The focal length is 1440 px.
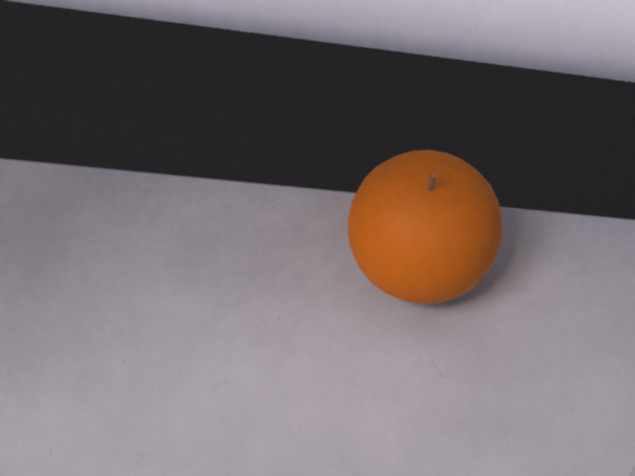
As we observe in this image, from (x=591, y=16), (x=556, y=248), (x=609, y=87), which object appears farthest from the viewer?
(x=609, y=87)

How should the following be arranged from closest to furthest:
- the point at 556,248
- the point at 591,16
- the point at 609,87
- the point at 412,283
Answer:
1. the point at 591,16
2. the point at 412,283
3. the point at 556,248
4. the point at 609,87

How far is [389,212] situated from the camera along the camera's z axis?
58.3cm

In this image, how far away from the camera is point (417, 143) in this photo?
1.634 m

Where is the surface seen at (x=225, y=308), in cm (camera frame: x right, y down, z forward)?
(-4.0, 3.0, 62.2)

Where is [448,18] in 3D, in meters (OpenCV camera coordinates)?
(0.025, -0.042, 0.279)

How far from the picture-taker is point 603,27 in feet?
0.870

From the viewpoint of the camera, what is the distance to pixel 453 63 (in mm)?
1693

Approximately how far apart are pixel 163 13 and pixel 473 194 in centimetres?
29.0

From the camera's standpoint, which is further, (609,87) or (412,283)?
(609,87)

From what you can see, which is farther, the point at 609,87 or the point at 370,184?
the point at 609,87

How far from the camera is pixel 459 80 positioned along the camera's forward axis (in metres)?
1.680

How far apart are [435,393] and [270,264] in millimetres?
93

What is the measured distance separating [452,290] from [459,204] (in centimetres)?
3.7

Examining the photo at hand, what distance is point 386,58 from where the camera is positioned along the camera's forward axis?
1.695m

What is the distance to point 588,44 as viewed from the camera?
269mm

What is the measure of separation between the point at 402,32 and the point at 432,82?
1.404 m

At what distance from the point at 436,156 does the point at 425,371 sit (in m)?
0.091

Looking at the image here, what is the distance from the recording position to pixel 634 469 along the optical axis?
0.463m

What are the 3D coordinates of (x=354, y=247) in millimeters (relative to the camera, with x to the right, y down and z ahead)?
(15, 4, 600)

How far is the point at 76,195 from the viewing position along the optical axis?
650mm

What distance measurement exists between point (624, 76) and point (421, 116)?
138.4 centimetres
